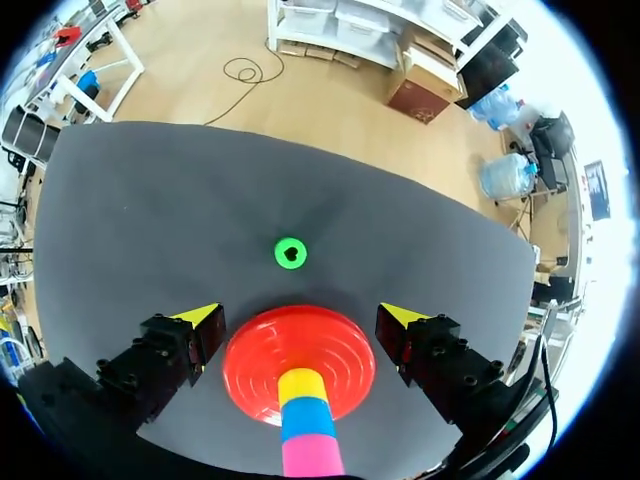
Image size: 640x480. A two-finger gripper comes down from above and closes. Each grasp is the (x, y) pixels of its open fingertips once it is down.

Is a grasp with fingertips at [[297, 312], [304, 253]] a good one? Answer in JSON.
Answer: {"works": false, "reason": "finger_hits_object"}

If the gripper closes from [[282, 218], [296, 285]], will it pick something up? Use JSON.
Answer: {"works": true}

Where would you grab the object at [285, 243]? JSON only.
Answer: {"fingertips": [[265, 252], [313, 252]]}

